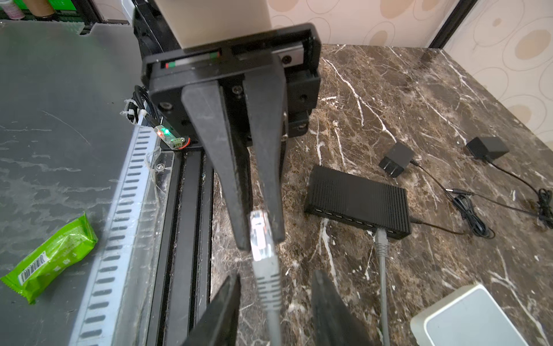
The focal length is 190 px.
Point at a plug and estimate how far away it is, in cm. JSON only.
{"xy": [259, 233], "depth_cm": 9.5}
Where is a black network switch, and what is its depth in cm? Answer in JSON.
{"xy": [359, 195], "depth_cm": 27.8}
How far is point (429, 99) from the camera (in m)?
0.466
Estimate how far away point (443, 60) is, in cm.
58.2
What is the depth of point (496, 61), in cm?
52.9
